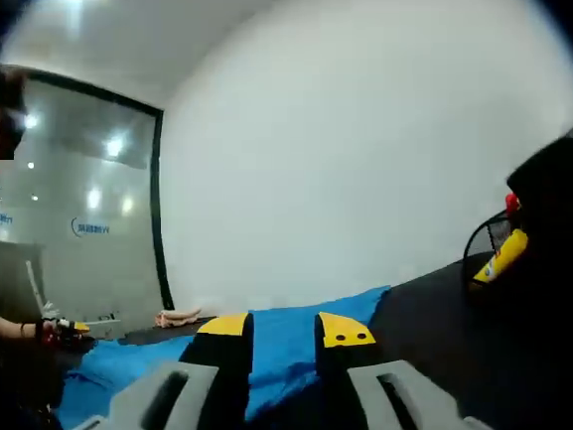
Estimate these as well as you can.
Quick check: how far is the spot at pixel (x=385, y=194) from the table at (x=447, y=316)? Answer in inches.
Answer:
15.4 inches or so.
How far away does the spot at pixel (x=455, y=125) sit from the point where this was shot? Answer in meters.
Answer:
Approximately 0.416 meters.
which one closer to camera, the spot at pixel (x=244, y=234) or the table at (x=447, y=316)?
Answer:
Looks like the table at (x=447, y=316).
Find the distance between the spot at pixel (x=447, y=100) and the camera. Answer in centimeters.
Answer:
Maybe 42.4 centimeters.
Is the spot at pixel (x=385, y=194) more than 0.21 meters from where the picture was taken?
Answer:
yes
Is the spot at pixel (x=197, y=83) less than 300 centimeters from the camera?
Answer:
yes
